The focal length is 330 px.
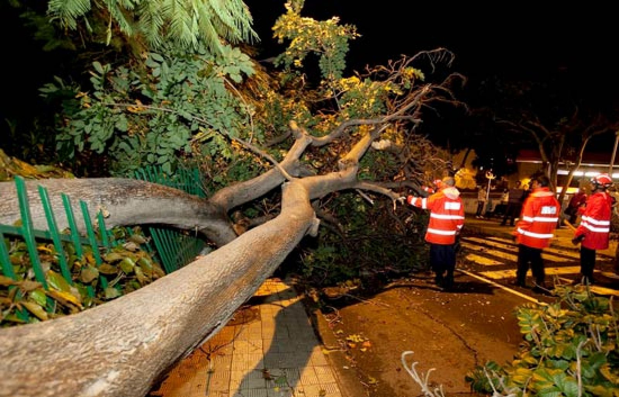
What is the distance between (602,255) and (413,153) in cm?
704

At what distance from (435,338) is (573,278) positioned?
462 centimetres

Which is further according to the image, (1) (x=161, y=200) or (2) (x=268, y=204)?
(2) (x=268, y=204)

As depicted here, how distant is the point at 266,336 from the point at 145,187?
8.92 feet

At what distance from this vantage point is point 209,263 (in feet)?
5.11

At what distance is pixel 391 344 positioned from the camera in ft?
13.6

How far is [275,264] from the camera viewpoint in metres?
2.24

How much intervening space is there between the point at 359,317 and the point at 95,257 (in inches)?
155

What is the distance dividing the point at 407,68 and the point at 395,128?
44.7 inches

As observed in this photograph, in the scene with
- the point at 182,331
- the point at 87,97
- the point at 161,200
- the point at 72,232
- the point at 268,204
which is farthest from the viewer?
the point at 268,204

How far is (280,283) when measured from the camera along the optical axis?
6043 millimetres

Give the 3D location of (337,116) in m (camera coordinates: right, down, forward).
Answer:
(0.54, -1.59, 6.36)

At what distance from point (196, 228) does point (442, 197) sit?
4433 mm

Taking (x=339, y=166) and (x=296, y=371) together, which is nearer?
(x=296, y=371)

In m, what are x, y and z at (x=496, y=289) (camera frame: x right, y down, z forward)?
(3.46, 1.69, 6.08)

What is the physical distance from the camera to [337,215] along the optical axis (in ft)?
21.2

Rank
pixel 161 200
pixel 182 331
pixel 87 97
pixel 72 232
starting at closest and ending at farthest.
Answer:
pixel 182 331
pixel 72 232
pixel 161 200
pixel 87 97

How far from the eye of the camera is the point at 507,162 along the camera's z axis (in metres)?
19.4

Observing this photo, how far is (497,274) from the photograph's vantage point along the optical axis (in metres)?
6.96

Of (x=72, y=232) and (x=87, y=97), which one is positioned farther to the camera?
(x=87, y=97)

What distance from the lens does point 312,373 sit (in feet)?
11.1

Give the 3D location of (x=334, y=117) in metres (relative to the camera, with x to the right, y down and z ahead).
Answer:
(0.48, -1.57, 6.37)

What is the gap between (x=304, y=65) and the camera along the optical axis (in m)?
6.77
